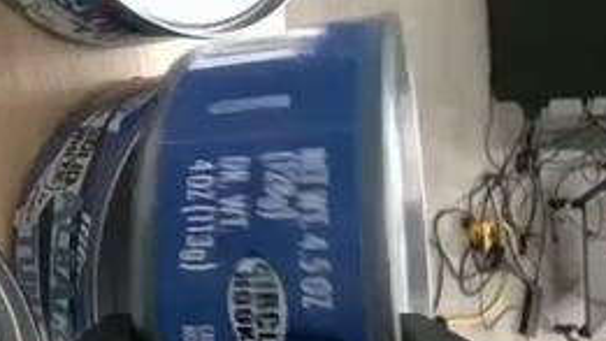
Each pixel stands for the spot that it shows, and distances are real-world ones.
need distance pixel (x=393, y=91) to pixel (x=565, y=8)
Roughly is fine.
2.4 meters
Need depth of pixel (x=565, y=8) from the camera. Roughly is fine.
2.3 meters
What's the depth of pixel (x=251, y=312) in this frame? Roughly is fine.
0.1 meters
Estimate the real-world distance between pixel (x=460, y=107) and pixel (x=539, y=19). Roughly is fine.
0.3 meters
What's the camera's distance to pixel (x=460, y=107)? Roughly is fine.
2.3 meters
What distance is pixel (x=393, y=91) from the camera at? Roughly is fine.
0.1 meters
What's the z-distance of pixel (x=539, y=19) from the camera? Roughly is fine.
2.3 meters
Say the depth of pixel (x=521, y=131). Roughly is fine.
2.6 meters
